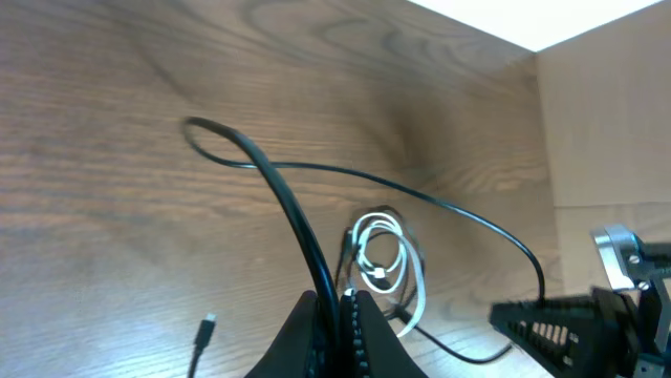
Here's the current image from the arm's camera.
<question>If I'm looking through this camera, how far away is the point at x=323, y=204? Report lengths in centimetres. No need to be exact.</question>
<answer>~46 centimetres</answer>
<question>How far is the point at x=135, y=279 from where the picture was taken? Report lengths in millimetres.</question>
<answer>~325 millimetres</answer>
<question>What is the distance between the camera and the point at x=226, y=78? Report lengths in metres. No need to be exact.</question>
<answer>~0.40 metres</answer>
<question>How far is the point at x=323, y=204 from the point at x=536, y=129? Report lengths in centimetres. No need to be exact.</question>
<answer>~67 centimetres</answer>
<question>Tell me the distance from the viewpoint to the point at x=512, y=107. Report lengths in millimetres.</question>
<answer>~785 millimetres</answer>
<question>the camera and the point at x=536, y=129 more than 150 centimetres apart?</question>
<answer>Nope</answer>
